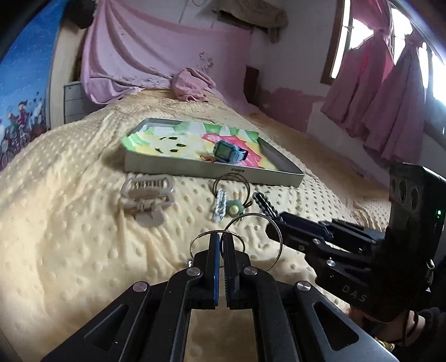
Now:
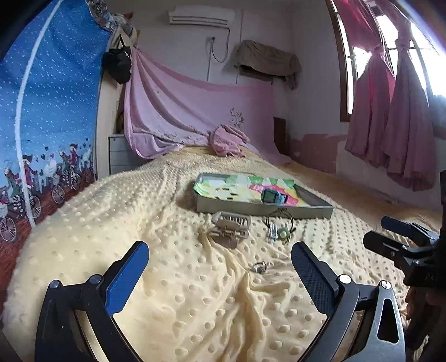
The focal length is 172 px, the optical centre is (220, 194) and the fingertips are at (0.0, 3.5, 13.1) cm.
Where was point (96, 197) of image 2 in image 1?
[15, 168]
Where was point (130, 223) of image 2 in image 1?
[34, 204]
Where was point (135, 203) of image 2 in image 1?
[51, 169]
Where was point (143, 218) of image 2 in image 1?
[58, 189]
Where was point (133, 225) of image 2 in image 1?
[40, 205]
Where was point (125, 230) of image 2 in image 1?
[24, 217]
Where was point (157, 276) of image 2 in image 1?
[55, 283]
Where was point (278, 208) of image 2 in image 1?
[233, 169]
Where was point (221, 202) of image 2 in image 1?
[156, 159]
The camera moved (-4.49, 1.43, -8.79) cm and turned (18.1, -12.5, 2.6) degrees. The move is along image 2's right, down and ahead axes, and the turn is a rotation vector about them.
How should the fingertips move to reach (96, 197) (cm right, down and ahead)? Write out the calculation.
Match in image 1: (15, 168)
Lens distortion: too large to triangulate
Estimated depth ≈ 26.3 cm
Right of the camera ≈ -23.3 cm
Down from the camera ≈ 0.5 cm
From the fingertips = (right, down, depth) - fingertips = (-23.3, 0.5, 26.3) - (0.0, 3.5, 13.1) = (-23.3, -3.0, 13.2) cm
Between the fingers? no
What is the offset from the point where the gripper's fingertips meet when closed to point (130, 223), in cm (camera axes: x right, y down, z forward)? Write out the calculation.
Match in image 1: (34, 204)
Lens distortion: large, but it mostly cancels out here
Corrected for the turn = (34, 204) rotated by (-18.1, 12.5, -2.6) degrees = (93, 261)
Shift in y = 261 - 223 = 38 px
Pixels from centre = 261 - 194 = 67 px
Depth = (focal length · move down - pixels from centre · move ahead) / shift = (172 · 1.43 - 67 · (-8.79)) / 38 = (245.96 - (-588.93)) / 38 = 834.89 / 38 = 22.0 cm
Right of the camera ≈ -12.9 cm
Down from the camera ≈ 4.2 cm
From the fingertips = (right, down, depth) - fingertips = (-12.9, 4.2, 22.0) - (0.0, 3.5, 13.1) = (-12.9, 0.7, 8.9) cm
Between the fingers? no
